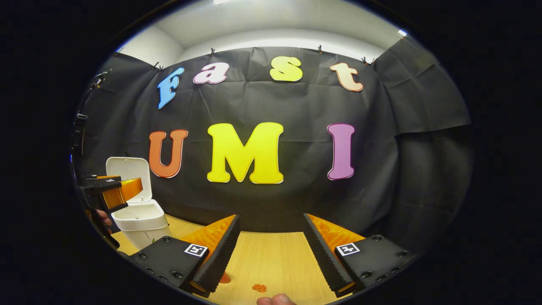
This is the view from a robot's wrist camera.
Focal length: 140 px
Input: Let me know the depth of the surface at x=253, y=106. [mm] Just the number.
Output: 622
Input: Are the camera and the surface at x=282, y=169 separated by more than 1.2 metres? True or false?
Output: False
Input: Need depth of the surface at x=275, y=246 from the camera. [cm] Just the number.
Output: 53.7
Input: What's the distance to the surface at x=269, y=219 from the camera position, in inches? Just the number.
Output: 25.3
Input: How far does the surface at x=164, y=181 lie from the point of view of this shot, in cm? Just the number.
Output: 58.4
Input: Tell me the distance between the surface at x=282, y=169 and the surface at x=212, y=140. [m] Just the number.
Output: 0.372
